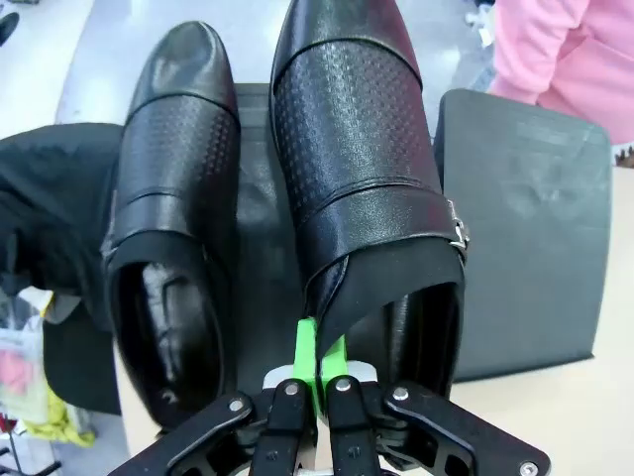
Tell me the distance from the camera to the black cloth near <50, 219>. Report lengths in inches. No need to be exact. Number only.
22

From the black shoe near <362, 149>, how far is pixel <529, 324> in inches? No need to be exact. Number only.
11

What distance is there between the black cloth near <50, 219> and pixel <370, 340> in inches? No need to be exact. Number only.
26

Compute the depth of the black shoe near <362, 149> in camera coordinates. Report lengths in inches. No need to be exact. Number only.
5

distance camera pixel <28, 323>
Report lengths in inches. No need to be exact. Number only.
39

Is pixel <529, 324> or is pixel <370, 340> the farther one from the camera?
pixel <529, 324>

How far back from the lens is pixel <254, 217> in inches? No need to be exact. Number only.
10

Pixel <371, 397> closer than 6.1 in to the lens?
yes

